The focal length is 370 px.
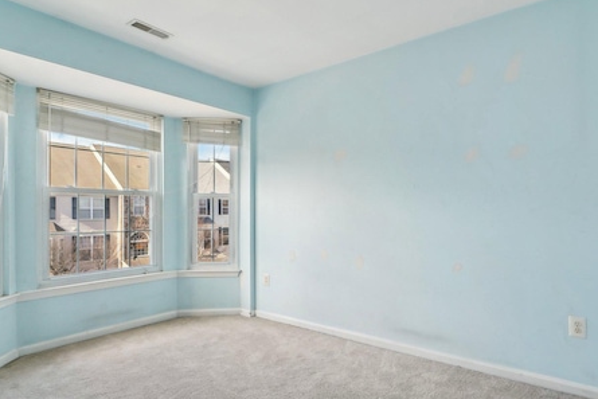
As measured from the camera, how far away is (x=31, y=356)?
316cm

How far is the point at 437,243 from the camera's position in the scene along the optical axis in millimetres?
2715

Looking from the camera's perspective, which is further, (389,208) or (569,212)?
(389,208)

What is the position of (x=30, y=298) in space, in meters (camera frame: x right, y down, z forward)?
(-2.15, 0.82, 3.26)

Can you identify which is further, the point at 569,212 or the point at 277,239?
the point at 277,239

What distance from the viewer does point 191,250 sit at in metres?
4.24

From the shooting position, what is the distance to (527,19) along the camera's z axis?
91.3 inches

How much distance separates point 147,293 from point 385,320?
8.02ft

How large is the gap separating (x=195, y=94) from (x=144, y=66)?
50 cm

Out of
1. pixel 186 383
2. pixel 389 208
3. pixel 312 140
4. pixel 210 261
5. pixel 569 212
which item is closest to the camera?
pixel 569 212

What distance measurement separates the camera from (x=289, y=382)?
8.17 ft

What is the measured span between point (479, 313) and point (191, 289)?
2.99m

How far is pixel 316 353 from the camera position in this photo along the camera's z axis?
2955 mm

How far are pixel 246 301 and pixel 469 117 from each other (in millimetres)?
2947

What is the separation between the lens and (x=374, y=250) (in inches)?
123

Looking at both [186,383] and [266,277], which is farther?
[266,277]

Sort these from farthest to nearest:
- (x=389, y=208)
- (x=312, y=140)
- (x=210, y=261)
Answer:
(x=210, y=261) → (x=312, y=140) → (x=389, y=208)

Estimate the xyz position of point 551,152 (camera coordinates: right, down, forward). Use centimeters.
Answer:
(163, -30, 219)

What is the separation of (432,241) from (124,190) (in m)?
3.03

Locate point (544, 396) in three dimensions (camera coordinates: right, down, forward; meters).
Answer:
(1.52, 1.22, 2.06)

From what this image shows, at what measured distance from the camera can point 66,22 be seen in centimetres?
289

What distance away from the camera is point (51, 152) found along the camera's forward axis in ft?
11.5

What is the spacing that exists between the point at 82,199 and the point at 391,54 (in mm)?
3069
